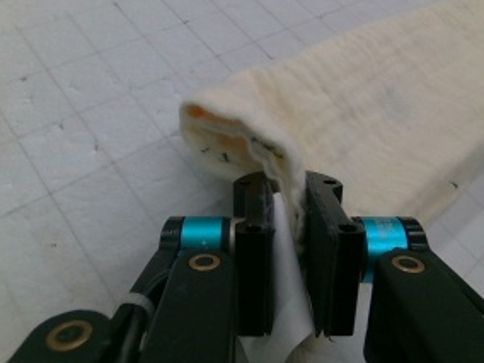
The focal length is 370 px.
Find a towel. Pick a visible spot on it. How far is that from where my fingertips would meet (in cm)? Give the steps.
Where the fingertips would meet: at (280, 212), depth ≈ 11.4 cm
Towel: at (382, 111), depth ≈ 13.8 cm
Ahead = object depth − fingertip depth = 13.8 − 11.4 = 2.4 cm
Right of the fingertips ≈ 4.0 cm
Down from the fingertips ≈ -3.6 cm
Distance = √(ahead² + right² + down²) = √(2.4² + 4.0² + (-3.6)²) = 5.9 cm
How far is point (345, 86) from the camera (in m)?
0.137
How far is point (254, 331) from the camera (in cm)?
7.7
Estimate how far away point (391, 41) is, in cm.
14.7
